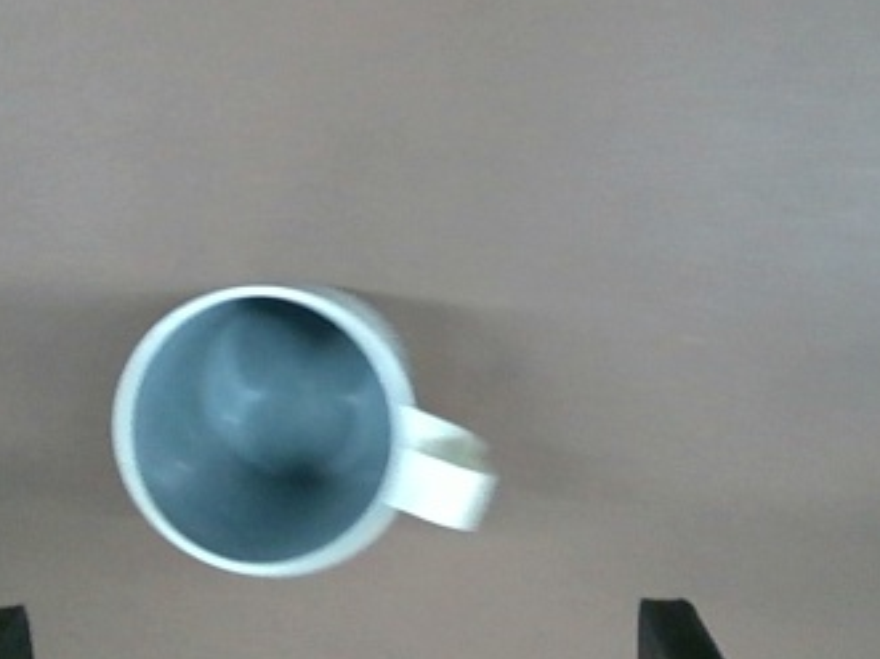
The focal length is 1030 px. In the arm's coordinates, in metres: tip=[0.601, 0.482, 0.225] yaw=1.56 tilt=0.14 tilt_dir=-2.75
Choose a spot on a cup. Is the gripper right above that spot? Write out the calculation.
Cup: at (272, 431)
Spot straight below the gripper: (392, 446)
Gap right in the picture ≈ -0.047 m
Gap up in the picture ≈ -0.006 m
Picture right, in the arm's axes = (cos(yaw), sin(yaw)) = (cos(1.56), sin(1.56)) = (0.011, 1.000)
Picture up, in the arm's axes = (-sin(yaw), cos(yaw)) = (-1.000, 0.011)
Move = gap right × picture right + gap up × picture up = -0.047 × (0.011, 1.000) + (-0.006) × (-1.000, 0.011) = (0.005, -0.047) m
Goal = tip + move = (0.601, 0.482) + (0.005, -0.047) = (0.606, 0.435) m
Distance to move = √(0.005² + (-0.047)²) = 0.047 m
Lined up (within 0.02 m)? 0.047 ≥ 0.02, so no
